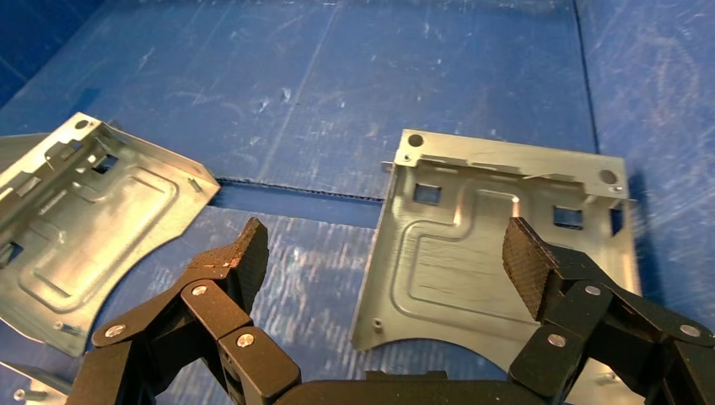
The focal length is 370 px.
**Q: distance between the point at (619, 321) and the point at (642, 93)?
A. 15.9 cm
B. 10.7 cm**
A.

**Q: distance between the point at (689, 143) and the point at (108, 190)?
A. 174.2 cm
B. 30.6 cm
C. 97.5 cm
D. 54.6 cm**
B.

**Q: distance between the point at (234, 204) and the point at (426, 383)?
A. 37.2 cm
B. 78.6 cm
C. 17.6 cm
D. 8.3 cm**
C.

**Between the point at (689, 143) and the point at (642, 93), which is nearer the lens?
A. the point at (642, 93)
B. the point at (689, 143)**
B.

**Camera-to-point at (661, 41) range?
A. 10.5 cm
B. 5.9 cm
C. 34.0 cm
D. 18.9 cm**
D.

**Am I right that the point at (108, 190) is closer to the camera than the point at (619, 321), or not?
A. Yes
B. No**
B.

